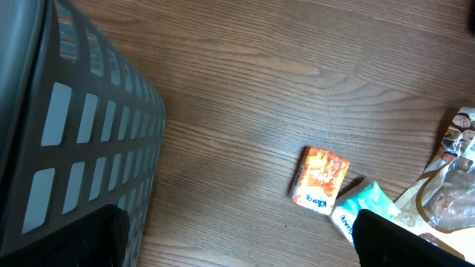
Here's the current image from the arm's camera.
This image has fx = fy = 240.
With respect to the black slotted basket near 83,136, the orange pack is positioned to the right in the frame.
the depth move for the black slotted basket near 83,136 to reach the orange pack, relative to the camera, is farther
